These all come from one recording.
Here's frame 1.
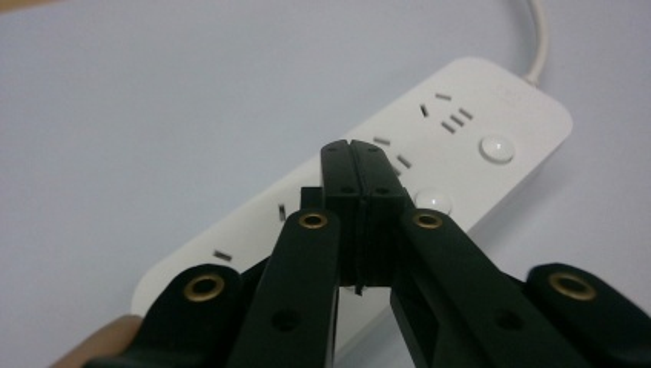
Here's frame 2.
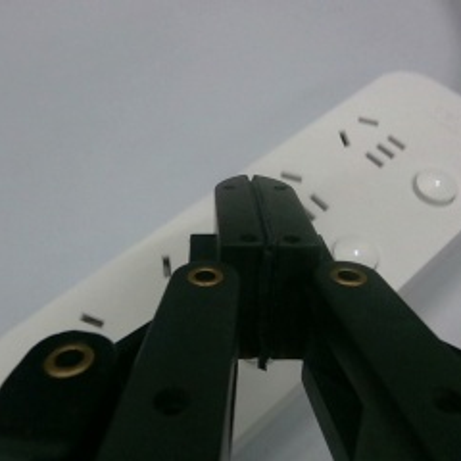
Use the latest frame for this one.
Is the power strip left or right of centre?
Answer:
Right
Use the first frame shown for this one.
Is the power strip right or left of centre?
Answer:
Right
